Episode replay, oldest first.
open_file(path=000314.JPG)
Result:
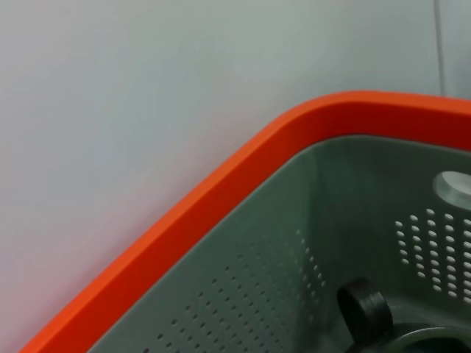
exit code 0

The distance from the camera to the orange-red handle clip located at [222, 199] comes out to 23.6 cm.
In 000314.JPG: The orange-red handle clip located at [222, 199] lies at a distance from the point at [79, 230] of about 7.2 cm.
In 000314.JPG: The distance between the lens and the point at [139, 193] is 22.7 cm.
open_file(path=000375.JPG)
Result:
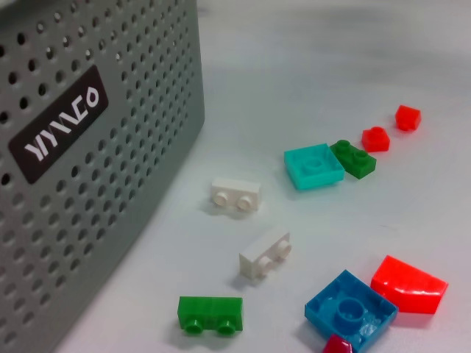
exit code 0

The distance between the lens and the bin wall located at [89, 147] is 20.5 cm.
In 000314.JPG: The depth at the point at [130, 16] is 19.4 cm.
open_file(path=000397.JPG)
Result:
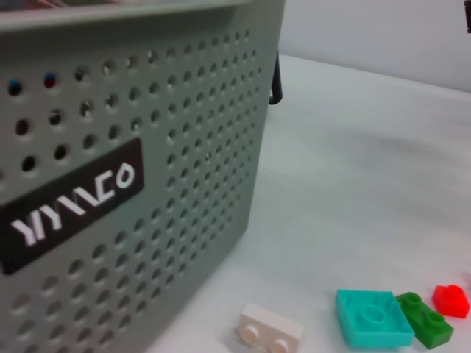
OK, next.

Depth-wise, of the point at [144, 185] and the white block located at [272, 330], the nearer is the point at [144, 185].
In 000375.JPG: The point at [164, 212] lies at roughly 29.3 cm from the camera.
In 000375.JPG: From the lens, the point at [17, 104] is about 16.3 cm away.
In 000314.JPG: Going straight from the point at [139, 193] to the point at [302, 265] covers 12.9 cm.
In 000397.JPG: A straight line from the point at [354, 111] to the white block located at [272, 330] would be 40.8 cm long.
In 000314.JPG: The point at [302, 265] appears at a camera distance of 29.9 cm.
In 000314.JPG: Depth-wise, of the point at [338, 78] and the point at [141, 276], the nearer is the point at [141, 276].
